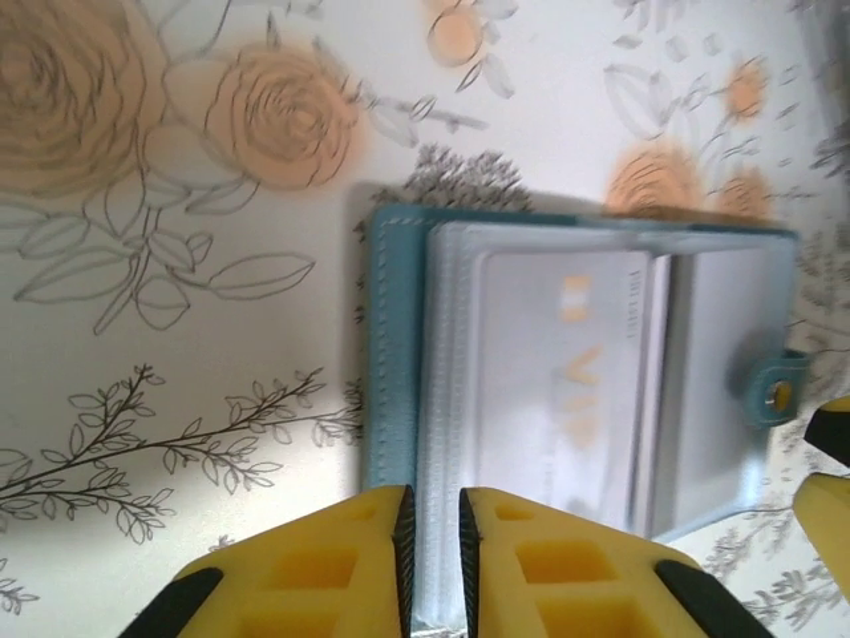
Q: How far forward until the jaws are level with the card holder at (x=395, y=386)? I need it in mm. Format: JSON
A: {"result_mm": 27}
